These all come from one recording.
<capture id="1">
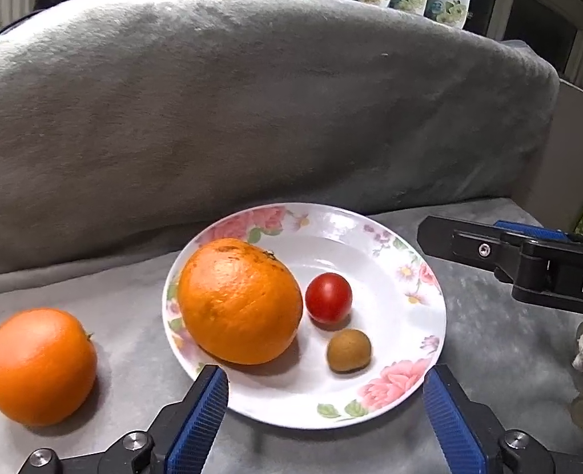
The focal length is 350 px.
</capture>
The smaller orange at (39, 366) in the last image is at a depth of thirteen centimetres.
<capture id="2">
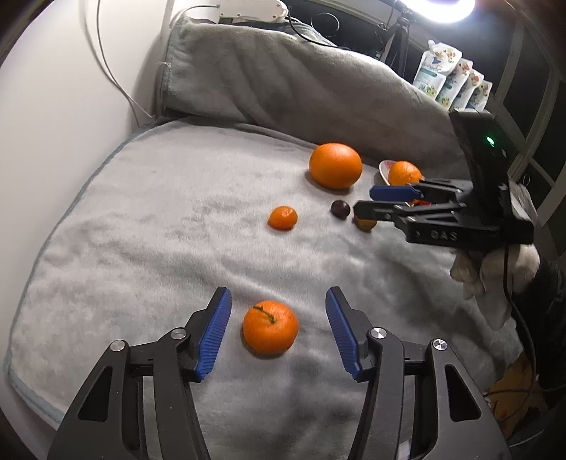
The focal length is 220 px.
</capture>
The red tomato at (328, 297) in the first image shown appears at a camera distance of twenty-one centimetres.
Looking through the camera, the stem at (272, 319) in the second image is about thirteen centimetres away.
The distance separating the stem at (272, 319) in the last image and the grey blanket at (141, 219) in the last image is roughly fifteen centimetres.
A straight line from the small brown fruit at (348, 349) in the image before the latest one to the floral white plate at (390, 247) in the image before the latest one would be ten centimetres long.
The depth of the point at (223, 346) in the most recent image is thirteen centimetres.
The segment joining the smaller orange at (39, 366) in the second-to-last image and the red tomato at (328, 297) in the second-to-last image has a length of seventeen centimetres.
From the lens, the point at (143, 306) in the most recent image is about thirteen centimetres away.
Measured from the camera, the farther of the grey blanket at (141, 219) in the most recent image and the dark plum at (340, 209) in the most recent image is the dark plum.
